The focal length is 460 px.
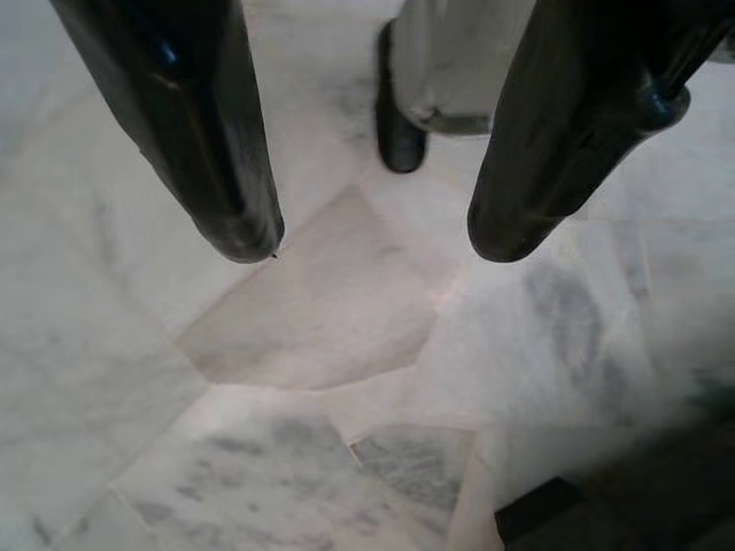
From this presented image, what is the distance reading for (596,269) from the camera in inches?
26.78

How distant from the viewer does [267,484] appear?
2.206 ft

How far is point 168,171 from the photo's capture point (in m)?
0.064

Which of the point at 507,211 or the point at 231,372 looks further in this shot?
the point at 231,372

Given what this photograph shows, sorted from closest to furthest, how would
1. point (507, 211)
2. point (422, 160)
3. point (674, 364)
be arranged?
1. point (507, 211)
2. point (422, 160)
3. point (674, 364)

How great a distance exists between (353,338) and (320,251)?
0.434ft

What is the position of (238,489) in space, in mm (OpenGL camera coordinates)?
(-196, -318, -670)

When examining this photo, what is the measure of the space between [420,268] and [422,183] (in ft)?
0.392

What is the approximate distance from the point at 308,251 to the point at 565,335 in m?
0.407

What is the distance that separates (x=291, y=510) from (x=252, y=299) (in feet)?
1.072

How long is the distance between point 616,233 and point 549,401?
274mm

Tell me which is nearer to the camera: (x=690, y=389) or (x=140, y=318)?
(x=140, y=318)

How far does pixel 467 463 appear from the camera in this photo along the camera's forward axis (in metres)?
0.698

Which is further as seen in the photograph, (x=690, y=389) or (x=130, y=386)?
(x=690, y=389)

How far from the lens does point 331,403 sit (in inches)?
26.16

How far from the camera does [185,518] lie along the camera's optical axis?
2.199 feet

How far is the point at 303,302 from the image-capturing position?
25.25 inches

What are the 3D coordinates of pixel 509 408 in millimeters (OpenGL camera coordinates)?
(212, -204, -694)

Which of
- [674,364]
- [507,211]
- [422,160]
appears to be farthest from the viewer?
[674,364]

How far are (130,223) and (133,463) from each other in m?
0.345

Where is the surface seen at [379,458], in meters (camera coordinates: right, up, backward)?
(0.013, -0.276, -0.682)

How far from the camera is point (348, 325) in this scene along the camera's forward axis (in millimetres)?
651

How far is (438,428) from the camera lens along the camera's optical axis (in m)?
0.686
